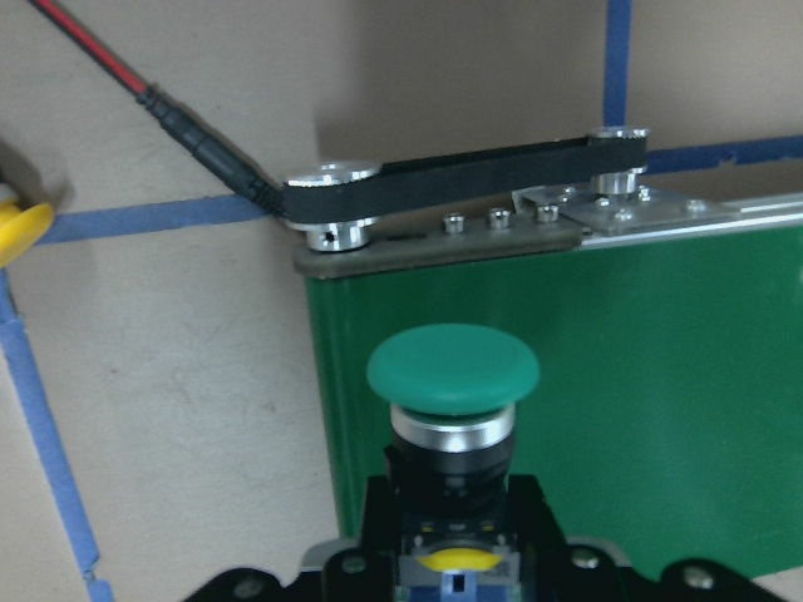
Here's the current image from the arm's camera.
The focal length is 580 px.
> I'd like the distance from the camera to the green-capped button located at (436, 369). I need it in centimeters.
12.8
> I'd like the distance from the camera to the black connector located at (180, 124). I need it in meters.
0.199
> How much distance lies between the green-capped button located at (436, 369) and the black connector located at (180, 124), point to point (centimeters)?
13.4
